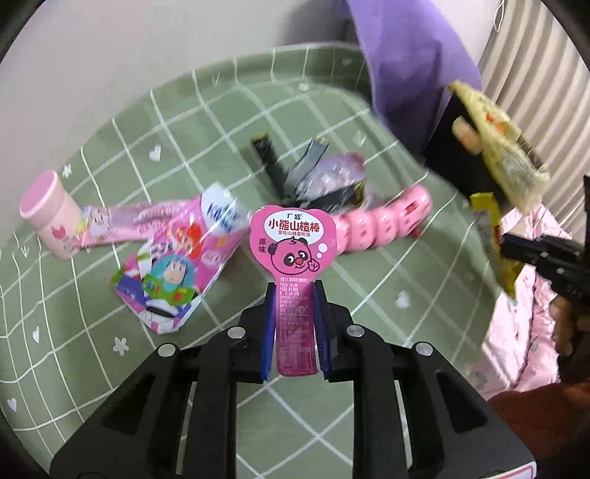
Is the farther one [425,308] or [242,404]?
[425,308]

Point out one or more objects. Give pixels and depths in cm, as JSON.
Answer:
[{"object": "desk", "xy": [368, 294], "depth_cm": 16.4}, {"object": "pink panda wrapper", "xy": [294, 258], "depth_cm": 12.2}]

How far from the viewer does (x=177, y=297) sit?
138mm

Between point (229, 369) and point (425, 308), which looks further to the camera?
point (425, 308)

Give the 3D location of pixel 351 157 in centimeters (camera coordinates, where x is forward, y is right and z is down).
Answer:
(22.1, 6.1, -8.2)

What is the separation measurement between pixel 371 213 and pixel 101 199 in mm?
258

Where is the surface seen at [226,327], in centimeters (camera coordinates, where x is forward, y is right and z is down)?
(13.5, -4.4, 6.0)

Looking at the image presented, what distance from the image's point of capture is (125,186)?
0.18m

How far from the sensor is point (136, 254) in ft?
0.48

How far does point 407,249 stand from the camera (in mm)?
195

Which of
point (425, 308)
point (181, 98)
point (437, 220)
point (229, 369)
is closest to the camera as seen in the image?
point (229, 369)

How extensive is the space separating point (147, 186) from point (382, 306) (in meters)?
0.24

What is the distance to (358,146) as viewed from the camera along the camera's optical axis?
8.74 inches

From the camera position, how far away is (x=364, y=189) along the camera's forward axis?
0.654 feet

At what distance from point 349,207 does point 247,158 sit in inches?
4.23

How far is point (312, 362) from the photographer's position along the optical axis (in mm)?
94

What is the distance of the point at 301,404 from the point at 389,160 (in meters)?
0.24

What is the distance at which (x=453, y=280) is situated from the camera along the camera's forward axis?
183 millimetres
